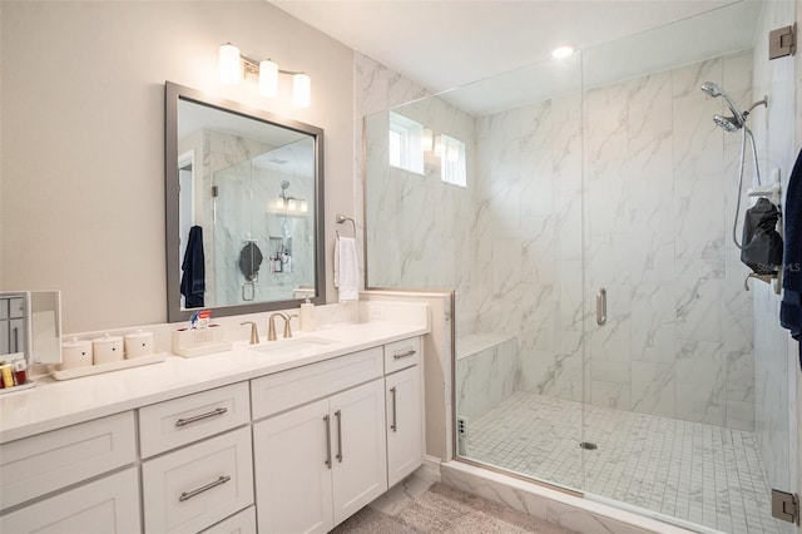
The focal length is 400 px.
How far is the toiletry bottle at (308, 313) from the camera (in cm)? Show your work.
Edges: (306, 296), (308, 331)
Actual size ≈ 19.9 cm
Size in pixels = √((308 - 306)² + (331 - 296)²) = 35 px
Distance = focal length × actual size / size in pixels = 400 × 19.9 / 35 = 227.4 cm
